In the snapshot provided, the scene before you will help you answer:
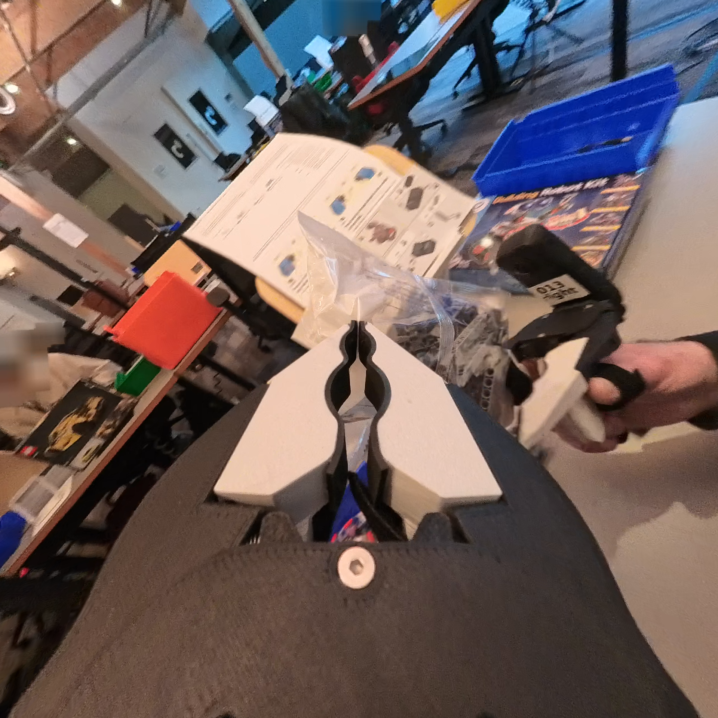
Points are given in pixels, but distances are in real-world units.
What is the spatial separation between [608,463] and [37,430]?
6.322 feet

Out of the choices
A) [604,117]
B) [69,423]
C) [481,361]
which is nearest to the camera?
[481,361]

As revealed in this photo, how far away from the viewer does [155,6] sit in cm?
495.2

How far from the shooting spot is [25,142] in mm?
4733

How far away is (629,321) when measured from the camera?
43.4 cm

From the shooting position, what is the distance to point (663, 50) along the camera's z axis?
176.2 centimetres

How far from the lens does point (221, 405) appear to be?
2.01 metres

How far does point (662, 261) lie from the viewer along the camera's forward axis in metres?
0.45

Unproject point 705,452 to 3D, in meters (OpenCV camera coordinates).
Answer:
(0.371, 0.100, 0.322)

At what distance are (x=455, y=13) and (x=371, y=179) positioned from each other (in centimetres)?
249.5

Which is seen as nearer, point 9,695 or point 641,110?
point 641,110

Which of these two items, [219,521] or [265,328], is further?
[265,328]

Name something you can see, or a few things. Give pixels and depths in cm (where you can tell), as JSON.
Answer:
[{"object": "pale table", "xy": [680, 233], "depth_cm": 46.3}, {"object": "red bin", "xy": [167, 318], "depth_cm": 141.2}, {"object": "printed instruction sheet", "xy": [330, 194], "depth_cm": 49.4}, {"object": "blue bin", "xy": [582, 128], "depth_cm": 65.8}, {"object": "clear plastic bag", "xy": [388, 287]}, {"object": "colourful kit box", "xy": [563, 221], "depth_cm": 52.3}]

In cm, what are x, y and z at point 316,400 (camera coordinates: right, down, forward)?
(-1.3, 1.2, 8.9)

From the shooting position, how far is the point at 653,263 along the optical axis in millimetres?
461

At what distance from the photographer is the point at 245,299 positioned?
129.5 centimetres

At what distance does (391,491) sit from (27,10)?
22.986 feet

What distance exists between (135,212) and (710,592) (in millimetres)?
4799
